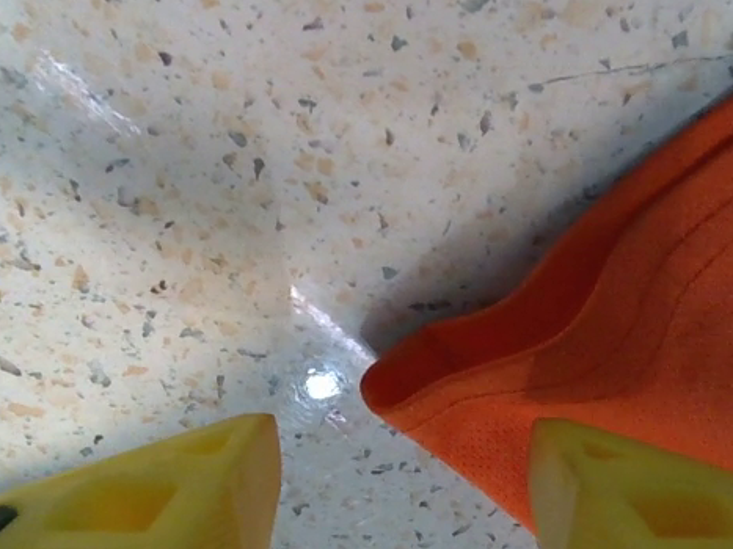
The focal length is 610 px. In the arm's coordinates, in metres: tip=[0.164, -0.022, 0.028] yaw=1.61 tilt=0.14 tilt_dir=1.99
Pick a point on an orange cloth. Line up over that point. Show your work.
Orange cloth: at (710, 319)
Where the gripper would land: (393, 394)
Gap right in the image ≈ 0.057 m
Gap up in the image ≈ 0.009 m
Image right, in the arm's axes = (cos(yaw), sin(yaw)) = (cos(1.61), sin(1.61)) = (-0.039, 0.999)
Image up, in the arm's axes = (-sin(yaw), cos(yaw)) = (-0.999, -0.039)
Move = gap right × image right + gap up × image up = 0.057 × (-0.039, 0.999) + 0.009 × (-0.999, -0.039) = (-0.011, 0.057) m
Goal = tip + move = (0.164, -0.022) + (-0.011, 0.057) = (0.153, 0.035) m
Length of the move = √((-0.011)² + 0.057²) = 0.058 m
Lined up already (within 0.02 m)? 0.058 ≥ 0.02, so no
